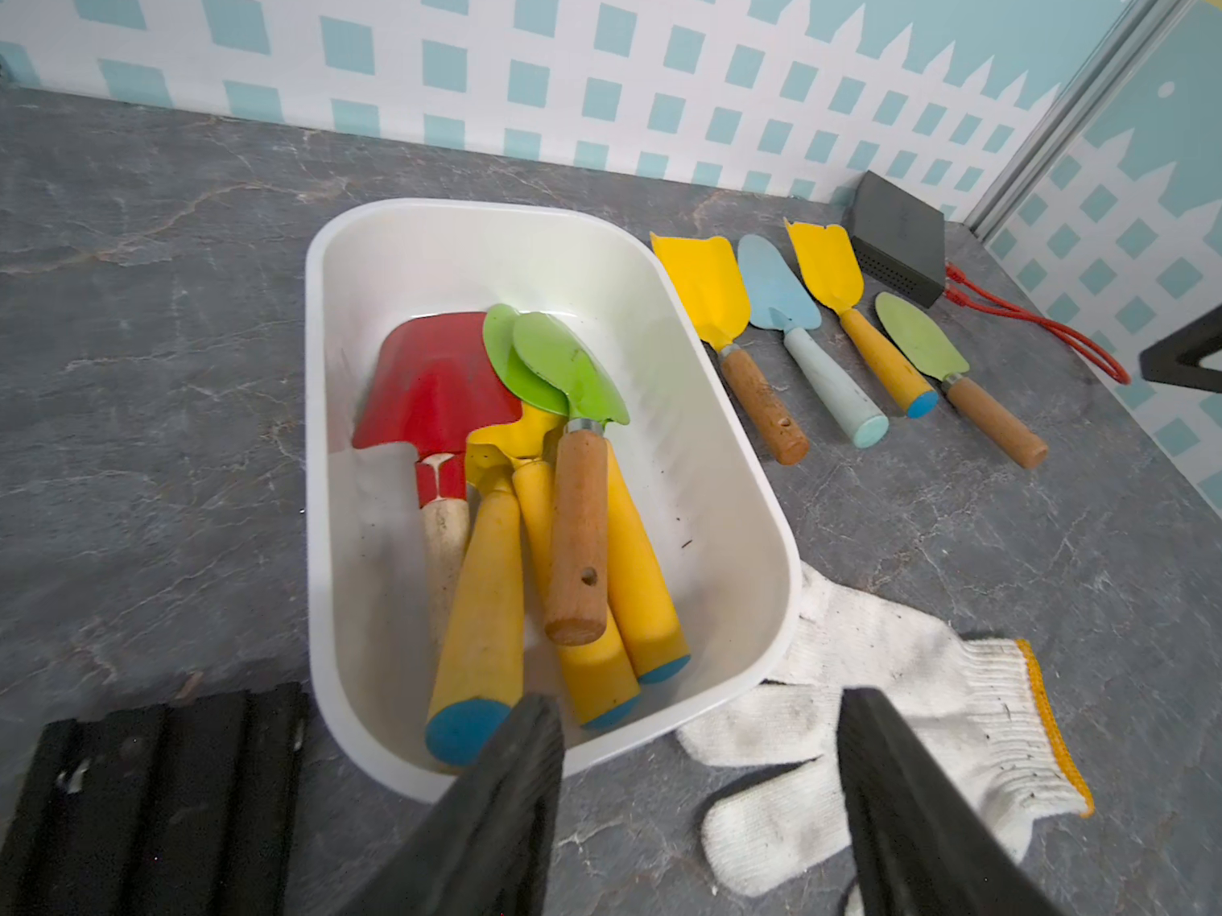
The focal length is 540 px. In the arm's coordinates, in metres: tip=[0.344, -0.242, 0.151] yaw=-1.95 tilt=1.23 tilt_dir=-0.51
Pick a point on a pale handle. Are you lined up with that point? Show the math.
Pale handle: pixel (447, 558)
Where the gripper would land, going straight down: (564, 832)
Error right in the image ≈ -0.062 m
Error up in the image ≈ 0.073 m
Image right, in the arm's axes = (cos(yaw), sin(yaw)) = (cos(-1.95), sin(-1.95)) = (-0.370, -0.929)
Image up, in the arm's axes = (-sin(yaw), cos(yaw)) = (0.929, -0.370)
Move = error right × image right + error up × image up = -0.062 × (-0.370, -0.929) + 0.073 × (0.929, -0.370) = (0.091, 0.031) m
Goal = tip + move = (0.344, -0.242) + (0.091, 0.031) = (0.435, -0.211) m
Distance to move = √(0.091² + 0.031²) = 0.096 m
Lined up (within 0.02 m)? 0.096 ≥ 0.02, so no
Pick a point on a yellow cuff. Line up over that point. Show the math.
Yellow cuff: pixel (1050, 724)
Where the gripper would land, going straight down: (564, 832)
Error right in the image ≈ 0.238 m
Error up in the image ≈ 0.049 m
Image right, in the arm's axes = (cos(yaw), sin(yaw)) = (cos(-1.95), sin(-1.95)) = (-0.370, -0.929)
Image up, in the arm's axes = (-sin(yaw), cos(yaw)) = (0.929, -0.370)
Move = error right × image right + error up × image up = 0.238 × (-0.370, -0.929) + 0.049 × (0.929, -0.370) = (-0.043, -0.239) m
Goal = tip + move = (0.344, -0.242) + (-0.043, -0.239) = (0.301, -0.481) m
Distance to move = √((-0.043)² + (-0.239)²) = 0.243 m
Lined up to begin with (within 0.02 m)? 0.243 ≥ 0.02, so no
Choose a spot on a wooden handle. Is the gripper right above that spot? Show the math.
Wooden handle: pixel (576, 526)
Where the gripper would land, going straight down: (564, 832)
Error right in the image ≈ -0.017 m, after correcting for the viewing angle (in raw pixels, the point is right of the landing spot)
Error up in the image ≈ 0.084 m
Image right, in the arm's axes = (cos(yaw), sin(yaw)) = (cos(-1.95), sin(-1.95)) = (-0.370, -0.929)
Image up, in the arm's axes = (-sin(yaw), cos(yaw)) = (0.929, -0.370)
Move = error right × image right + error up × image up = -0.017 × (-0.370, -0.929) + 0.084 × (0.929, -0.370) = (0.084, -0.015) m
Goal = tip + move = (0.344, -0.242) + (0.084, -0.015) = (0.428, -0.257) m
Distance to move = √(0.084² + (-0.015)²) = 0.085 m
Lined up (within 0.02 m)? 0.085 ≥ 0.02, so no
